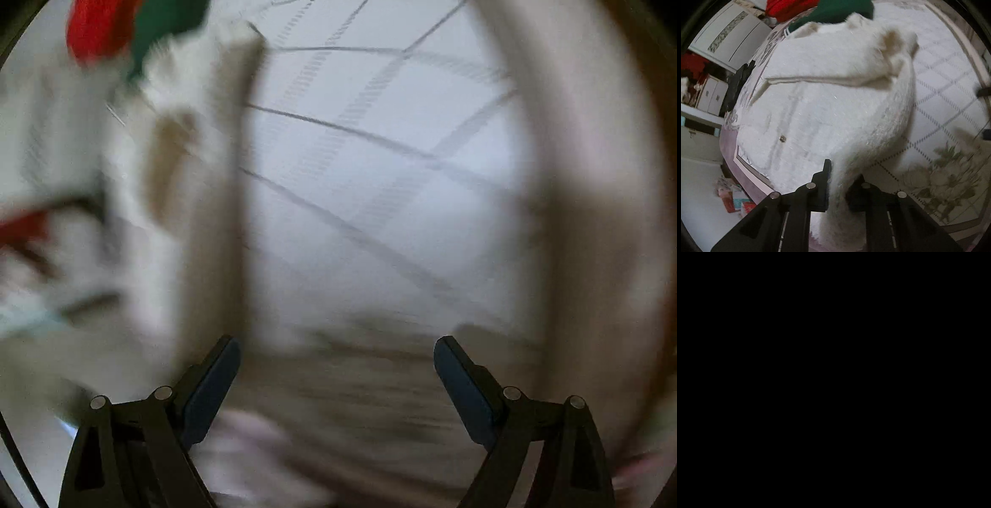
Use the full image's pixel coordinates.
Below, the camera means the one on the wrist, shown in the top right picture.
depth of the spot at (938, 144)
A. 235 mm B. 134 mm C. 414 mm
B. 134 mm
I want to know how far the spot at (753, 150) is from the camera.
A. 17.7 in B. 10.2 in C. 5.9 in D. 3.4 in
B. 10.2 in
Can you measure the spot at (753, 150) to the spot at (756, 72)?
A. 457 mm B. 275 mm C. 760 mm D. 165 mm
A. 457 mm
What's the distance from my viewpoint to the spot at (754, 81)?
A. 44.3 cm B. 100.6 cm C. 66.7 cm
A. 44.3 cm
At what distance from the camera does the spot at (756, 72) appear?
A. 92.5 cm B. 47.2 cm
B. 47.2 cm
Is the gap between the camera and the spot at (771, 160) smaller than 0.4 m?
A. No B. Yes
B. Yes
